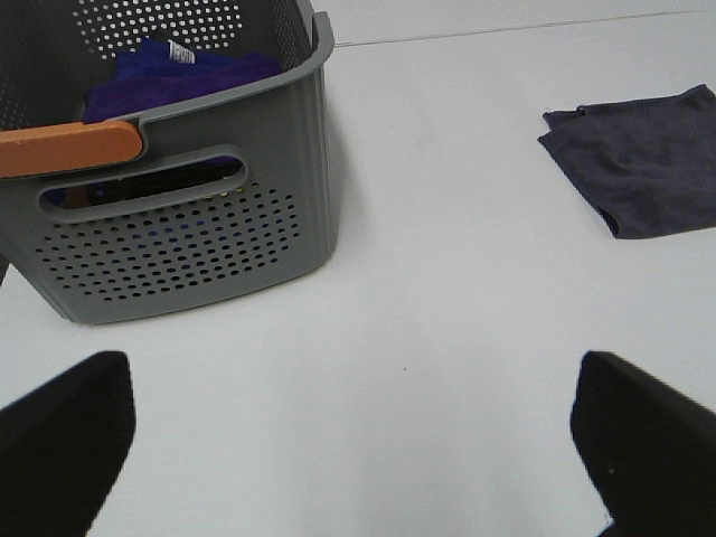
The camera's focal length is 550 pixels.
Aligning the claw with the orange handle at (69, 148) in the gripper's own frame takes 133 mm left and 21 mm up.
The fingertips would draw level with the orange handle at (69, 148) after a forward move of 163 mm.
